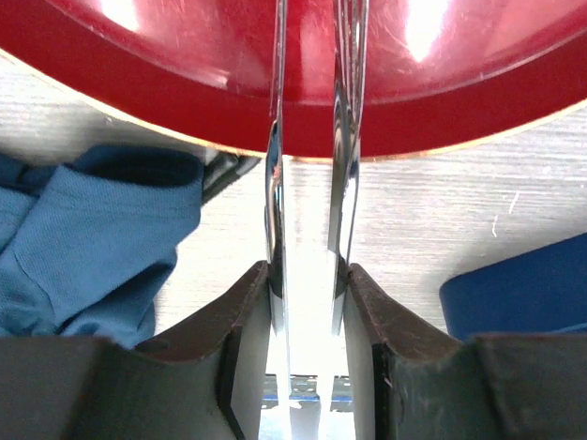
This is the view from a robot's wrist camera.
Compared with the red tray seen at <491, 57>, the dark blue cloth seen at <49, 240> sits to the left in the photo.
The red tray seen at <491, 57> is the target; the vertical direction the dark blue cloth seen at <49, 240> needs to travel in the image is up.
